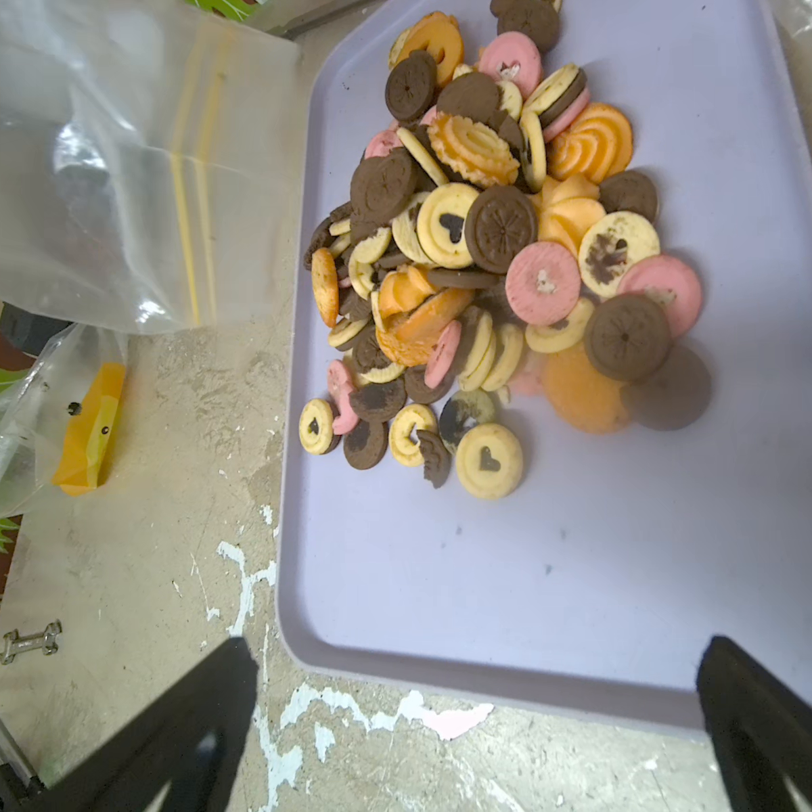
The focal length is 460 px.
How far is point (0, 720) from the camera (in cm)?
48.4
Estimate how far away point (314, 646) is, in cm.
24.1
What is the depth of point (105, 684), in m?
0.374
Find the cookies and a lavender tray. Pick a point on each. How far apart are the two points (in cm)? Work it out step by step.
Cookies: at (494, 246), depth: about 18.2 cm
Lavender tray: at (602, 562), depth: about 17.2 cm
Gap in the image plane: about 12.1 cm
Depth gap = 18.2 - 17.2 = 1.0 cm
Distance = sqrt(gap in the image plane^2 + depth gap^2) = sqrt(12.1^2 + 1.0^2) = 12.1 cm
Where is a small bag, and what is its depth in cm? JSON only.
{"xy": [59, 427], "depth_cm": 39.8}
